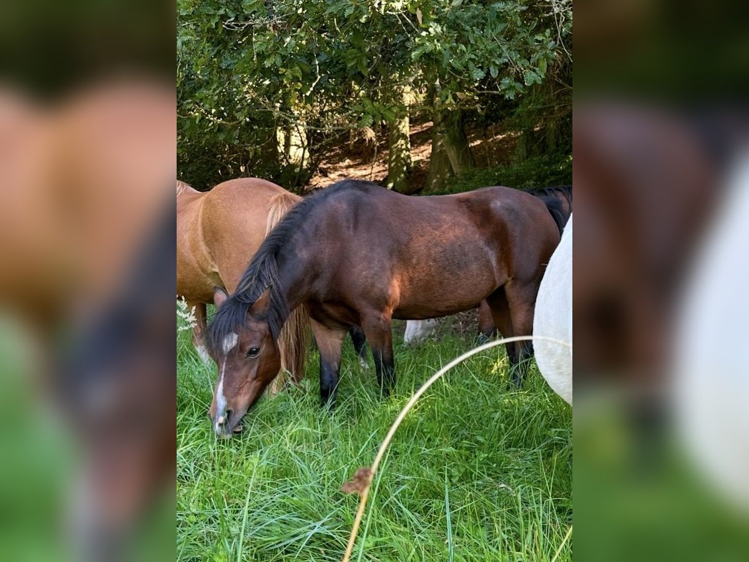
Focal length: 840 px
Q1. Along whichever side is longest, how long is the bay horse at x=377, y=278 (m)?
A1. Approx. 1.98 m

